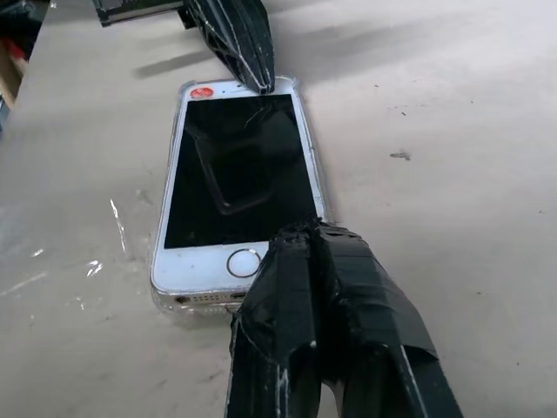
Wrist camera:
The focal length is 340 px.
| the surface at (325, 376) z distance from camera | 65 mm |
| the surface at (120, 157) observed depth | 148 mm |
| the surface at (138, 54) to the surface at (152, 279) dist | 150 mm |
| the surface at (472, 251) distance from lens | 109 mm |
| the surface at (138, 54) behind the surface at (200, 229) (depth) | 82 mm |
